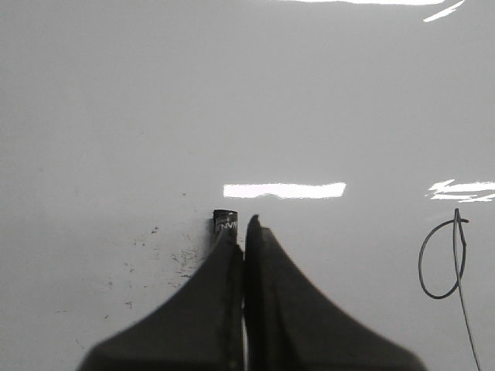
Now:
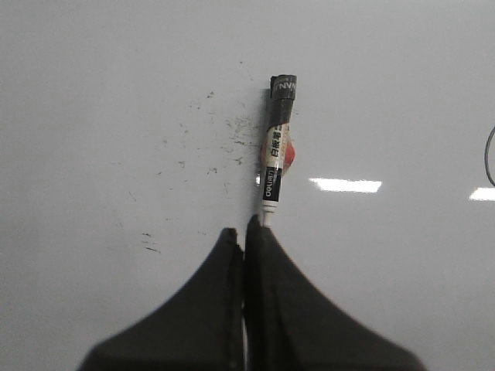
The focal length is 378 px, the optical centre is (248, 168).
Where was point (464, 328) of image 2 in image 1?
out of view
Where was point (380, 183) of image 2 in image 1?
hidden
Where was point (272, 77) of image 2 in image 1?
[215, 211]
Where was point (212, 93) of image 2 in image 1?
[156, 228]
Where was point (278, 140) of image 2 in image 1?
hidden
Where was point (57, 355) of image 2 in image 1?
out of view
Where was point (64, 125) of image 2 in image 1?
[4, 276]
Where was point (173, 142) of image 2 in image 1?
[119, 283]
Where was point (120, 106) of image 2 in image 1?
[61, 250]
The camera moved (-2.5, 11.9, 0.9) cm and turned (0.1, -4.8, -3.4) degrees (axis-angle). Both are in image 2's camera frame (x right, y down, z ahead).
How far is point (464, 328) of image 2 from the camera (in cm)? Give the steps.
In image 1: out of view, so can't triangulate
Depth ≈ 33.3 cm
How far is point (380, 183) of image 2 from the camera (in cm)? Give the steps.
In image 1: hidden, so can't triangulate
Depth ≈ 34.3 cm
